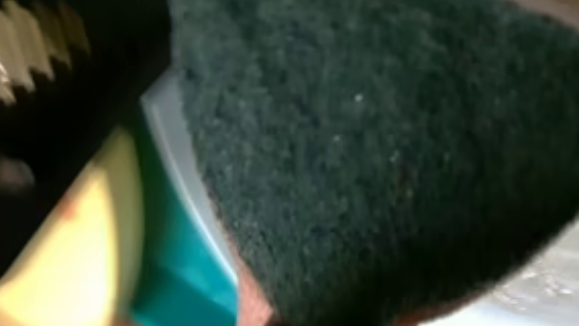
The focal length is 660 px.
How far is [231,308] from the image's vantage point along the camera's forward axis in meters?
0.213

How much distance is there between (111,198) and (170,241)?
30 mm

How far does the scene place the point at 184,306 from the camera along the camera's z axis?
8.69 inches

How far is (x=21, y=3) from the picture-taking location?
122 millimetres

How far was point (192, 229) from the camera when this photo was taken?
206 millimetres

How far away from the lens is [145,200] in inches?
8.30

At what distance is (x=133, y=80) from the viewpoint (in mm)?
145

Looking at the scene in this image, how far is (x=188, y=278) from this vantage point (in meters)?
0.220

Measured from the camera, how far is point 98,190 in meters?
0.203

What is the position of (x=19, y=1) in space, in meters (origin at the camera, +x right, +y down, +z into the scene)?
(-0.049, -0.030, 0.121)

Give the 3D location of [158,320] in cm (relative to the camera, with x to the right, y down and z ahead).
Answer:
(-4.3, 5.1, 22.3)

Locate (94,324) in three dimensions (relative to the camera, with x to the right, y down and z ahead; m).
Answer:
(-0.064, 0.053, 0.229)

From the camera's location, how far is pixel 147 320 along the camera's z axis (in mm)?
225
